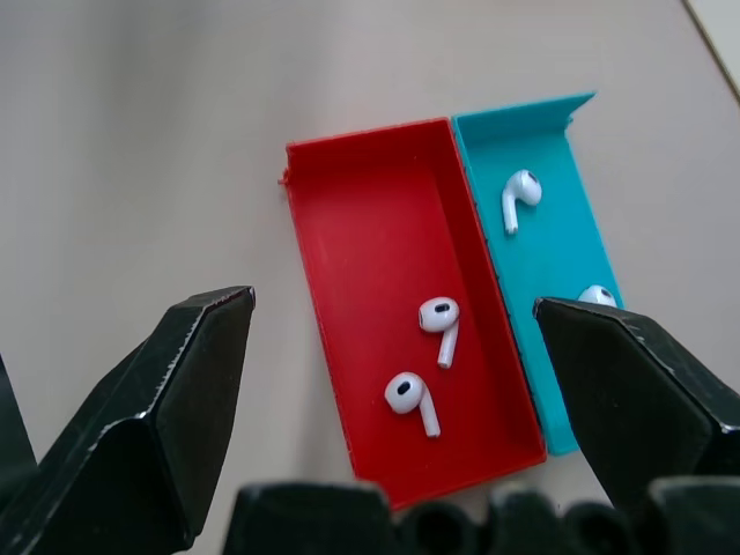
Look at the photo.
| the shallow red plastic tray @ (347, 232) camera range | 21 cm. |
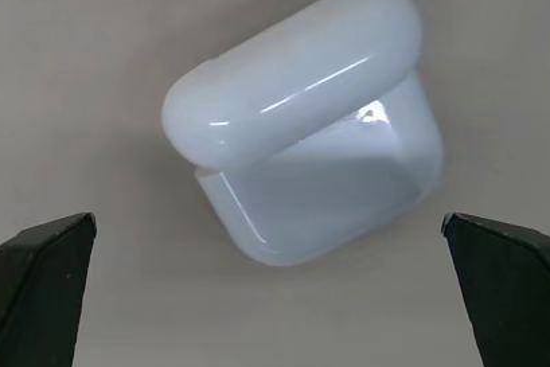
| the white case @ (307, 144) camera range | 10 cm. |
